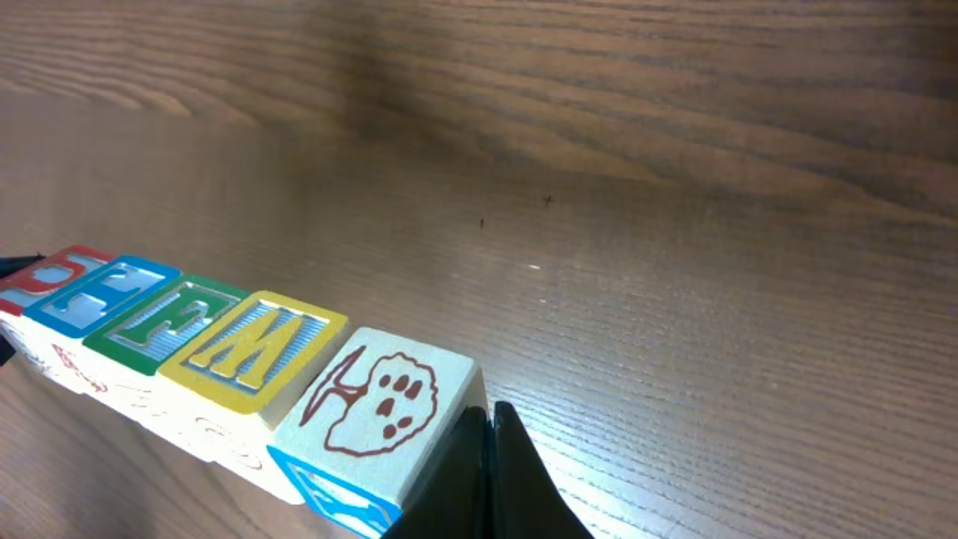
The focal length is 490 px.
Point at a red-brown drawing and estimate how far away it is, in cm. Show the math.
Location: (391, 404)
Edges: (331, 451), (413, 358)
Span in pixels = sqrt((413 - 331)^2 + (451 - 358)^2) = 124 px
Physical span: about 2.3 cm
Distance = focal length * physical span / span in pixels = 490 * 2.3 / 124 = 9.1 cm
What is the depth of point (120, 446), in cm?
36.0
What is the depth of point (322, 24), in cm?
31.6
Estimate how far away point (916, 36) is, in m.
0.192
